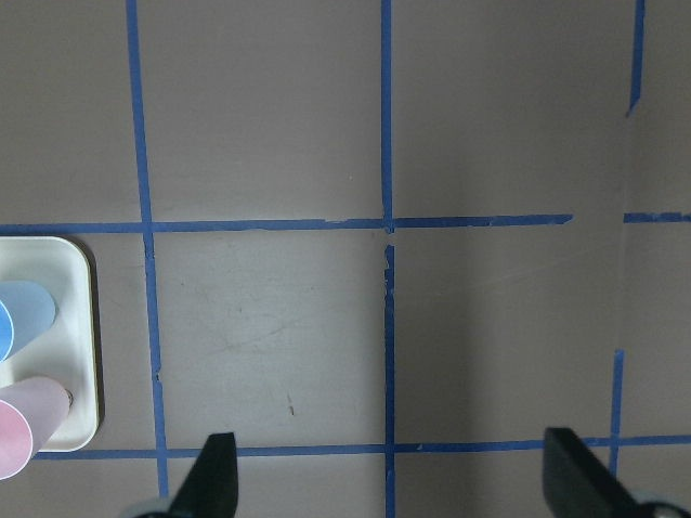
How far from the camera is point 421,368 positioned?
521mm

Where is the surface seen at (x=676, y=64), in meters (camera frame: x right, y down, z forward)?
(0.323, -0.190, 0.487)

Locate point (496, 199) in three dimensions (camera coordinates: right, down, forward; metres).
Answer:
(0.151, -0.059, 0.501)

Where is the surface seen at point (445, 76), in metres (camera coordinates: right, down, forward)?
(0.097, -0.176, 0.486)

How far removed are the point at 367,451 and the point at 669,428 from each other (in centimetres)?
32.4

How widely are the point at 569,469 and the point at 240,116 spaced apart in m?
0.44

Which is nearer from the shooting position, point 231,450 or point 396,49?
point 231,450

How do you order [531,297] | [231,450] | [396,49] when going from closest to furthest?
[231,450] < [396,49] < [531,297]

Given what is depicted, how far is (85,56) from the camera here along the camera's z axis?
48.0 centimetres

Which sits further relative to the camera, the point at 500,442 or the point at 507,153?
the point at 500,442

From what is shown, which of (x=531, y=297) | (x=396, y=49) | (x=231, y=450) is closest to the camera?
(x=231, y=450)

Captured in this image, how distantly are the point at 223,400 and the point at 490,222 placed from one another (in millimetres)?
329

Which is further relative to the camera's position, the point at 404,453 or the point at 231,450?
the point at 404,453

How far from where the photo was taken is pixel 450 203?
19.71 inches

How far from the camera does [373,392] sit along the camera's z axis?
524mm

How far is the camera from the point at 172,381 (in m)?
0.52

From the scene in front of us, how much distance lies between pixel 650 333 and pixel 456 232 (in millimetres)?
231

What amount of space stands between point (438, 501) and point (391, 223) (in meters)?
0.30

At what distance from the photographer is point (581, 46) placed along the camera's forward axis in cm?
48.4

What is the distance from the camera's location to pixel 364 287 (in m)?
0.51

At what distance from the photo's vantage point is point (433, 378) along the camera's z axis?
0.52 meters

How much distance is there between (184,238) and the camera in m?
0.50

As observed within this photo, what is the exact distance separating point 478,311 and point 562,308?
0.09 metres
